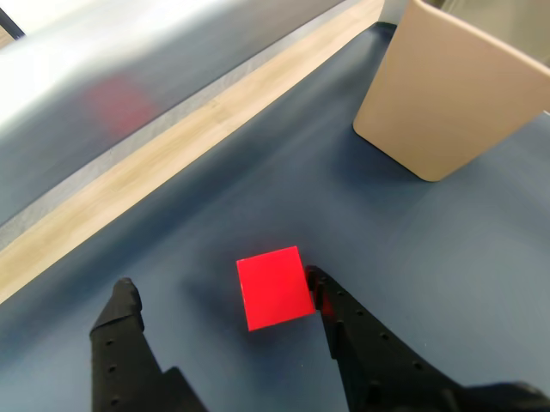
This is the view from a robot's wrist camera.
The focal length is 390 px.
Q: Not the pixel distance, the real one: how far is the point at (167, 348) from the point at (449, 318) in mm?
A: 133 millimetres
Q: How far does the point at (415, 184) sit from the point at (511, 296) in mm?
A: 84 millimetres
Q: Estimate how far from the lens the point at (449, 318) is. Use mm.
A: 165 millimetres
Q: Checking: how far is the point at (369, 232) from my camera right now in mm?
A: 187 millimetres
Q: How much distance separates the camera from the point at (167, 348) in mm?
A: 159 millimetres
Q: How far off is the point at (347, 312) from whoever took this picture in mm?
A: 106 millimetres
